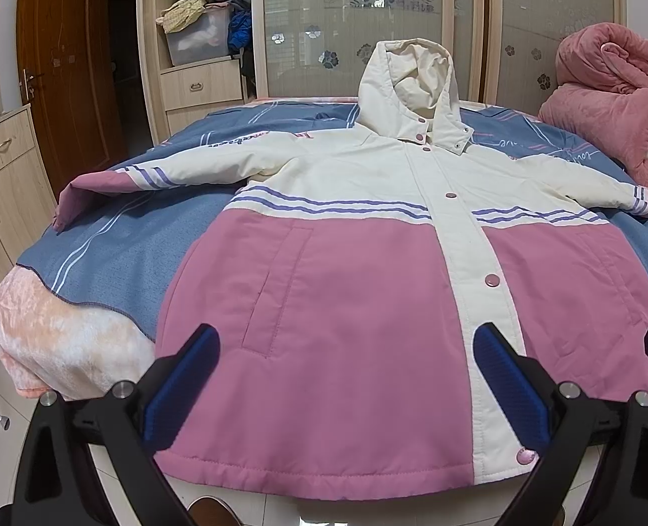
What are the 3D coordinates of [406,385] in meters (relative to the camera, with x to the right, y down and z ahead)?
(0.057, 0.088, 0.203)

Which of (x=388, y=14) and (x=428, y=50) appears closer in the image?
(x=428, y=50)

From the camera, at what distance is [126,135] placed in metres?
2.175

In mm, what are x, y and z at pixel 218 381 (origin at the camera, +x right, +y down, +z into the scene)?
(-78, 88, 207)

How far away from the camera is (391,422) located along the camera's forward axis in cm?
19.1

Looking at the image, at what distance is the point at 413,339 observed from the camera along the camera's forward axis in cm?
22.1

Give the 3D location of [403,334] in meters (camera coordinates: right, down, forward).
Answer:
(0.059, 0.055, 0.223)

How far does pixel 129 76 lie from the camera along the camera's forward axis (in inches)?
79.82

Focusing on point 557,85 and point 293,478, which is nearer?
point 293,478

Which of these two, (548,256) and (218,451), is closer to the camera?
(218,451)

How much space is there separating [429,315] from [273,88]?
123.4cm

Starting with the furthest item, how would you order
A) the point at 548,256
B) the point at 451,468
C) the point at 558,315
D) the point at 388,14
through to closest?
the point at 388,14 > the point at 548,256 > the point at 558,315 > the point at 451,468

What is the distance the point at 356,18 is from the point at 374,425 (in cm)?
130.0

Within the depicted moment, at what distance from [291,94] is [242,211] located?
1.065m

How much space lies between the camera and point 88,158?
1559mm

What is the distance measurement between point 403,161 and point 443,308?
0.313 meters

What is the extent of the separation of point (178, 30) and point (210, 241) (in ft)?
4.491

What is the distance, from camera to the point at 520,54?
0.904 m

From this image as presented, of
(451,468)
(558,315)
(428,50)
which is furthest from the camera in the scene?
(428,50)

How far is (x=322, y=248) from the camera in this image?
0.283 meters

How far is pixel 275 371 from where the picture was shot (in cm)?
21.2

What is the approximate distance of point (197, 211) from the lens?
353 millimetres

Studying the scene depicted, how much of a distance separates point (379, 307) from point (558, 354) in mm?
168
